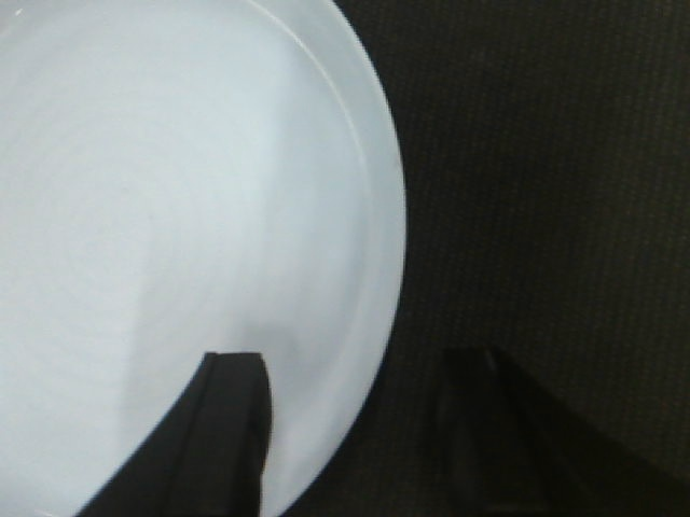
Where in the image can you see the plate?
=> (163, 215)
